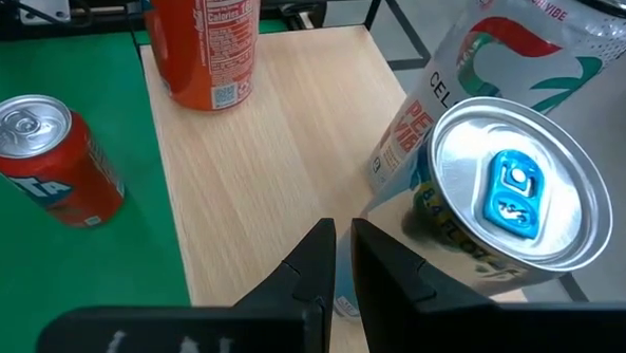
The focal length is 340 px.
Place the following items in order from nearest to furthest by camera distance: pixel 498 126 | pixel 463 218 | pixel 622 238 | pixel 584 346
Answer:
pixel 584 346 < pixel 463 218 < pixel 498 126 < pixel 622 238

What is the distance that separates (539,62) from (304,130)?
6.24 inches

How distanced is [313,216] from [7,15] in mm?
452

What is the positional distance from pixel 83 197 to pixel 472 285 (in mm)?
299

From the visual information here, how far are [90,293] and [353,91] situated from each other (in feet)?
0.947

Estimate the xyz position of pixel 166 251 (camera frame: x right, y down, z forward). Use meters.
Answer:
(-0.142, 0.072, 0.332)

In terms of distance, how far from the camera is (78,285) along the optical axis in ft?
0.997

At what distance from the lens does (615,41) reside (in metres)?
0.105

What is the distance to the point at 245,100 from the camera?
0.827 ft

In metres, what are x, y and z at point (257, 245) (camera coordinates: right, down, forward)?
(-0.033, 0.041, 0.202)

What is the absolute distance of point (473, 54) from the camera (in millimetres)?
129

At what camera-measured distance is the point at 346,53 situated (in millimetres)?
297

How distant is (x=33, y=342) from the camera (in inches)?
10.98

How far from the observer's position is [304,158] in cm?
23.8

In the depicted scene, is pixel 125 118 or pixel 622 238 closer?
pixel 125 118

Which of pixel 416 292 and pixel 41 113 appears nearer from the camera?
pixel 416 292

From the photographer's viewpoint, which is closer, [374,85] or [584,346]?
[584,346]

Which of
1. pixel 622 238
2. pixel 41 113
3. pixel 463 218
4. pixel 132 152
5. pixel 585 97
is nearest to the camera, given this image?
pixel 463 218

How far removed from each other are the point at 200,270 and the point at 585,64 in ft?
0.638

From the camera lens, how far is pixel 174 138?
227 mm

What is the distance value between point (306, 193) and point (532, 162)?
0.473ft

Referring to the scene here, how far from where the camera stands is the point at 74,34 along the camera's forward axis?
0.434m

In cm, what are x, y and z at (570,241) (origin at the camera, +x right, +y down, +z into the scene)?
(6.9, 1.7, 9.0)
